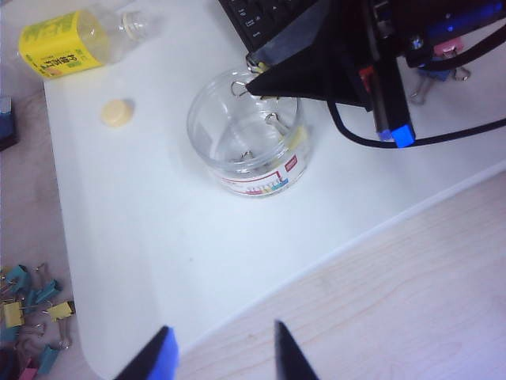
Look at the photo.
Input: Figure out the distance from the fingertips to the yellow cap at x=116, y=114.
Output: 14.9 inches
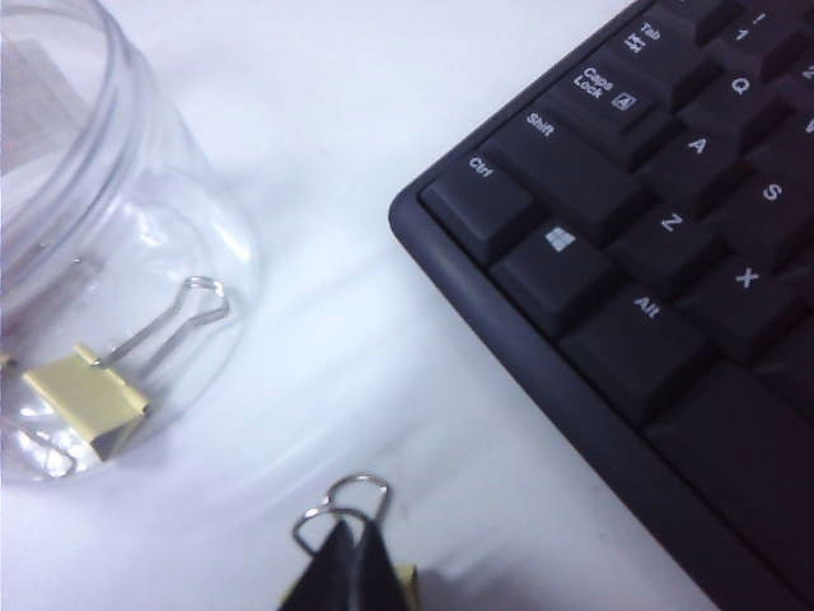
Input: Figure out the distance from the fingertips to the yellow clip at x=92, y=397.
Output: 3.4 inches
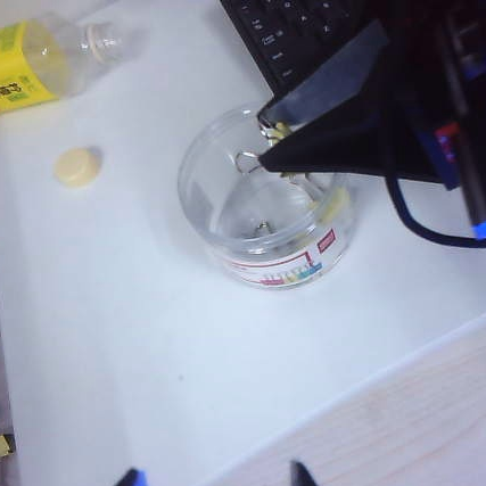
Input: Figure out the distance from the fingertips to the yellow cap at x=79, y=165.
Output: 14.9 inches
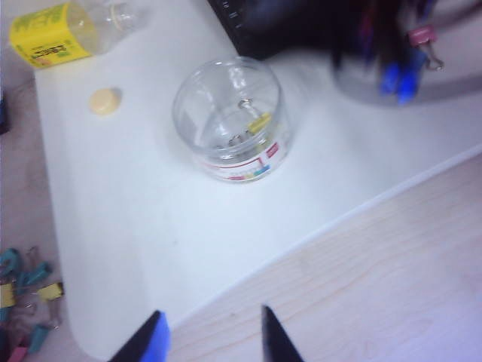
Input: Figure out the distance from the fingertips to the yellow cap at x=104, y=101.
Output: 15.0 inches
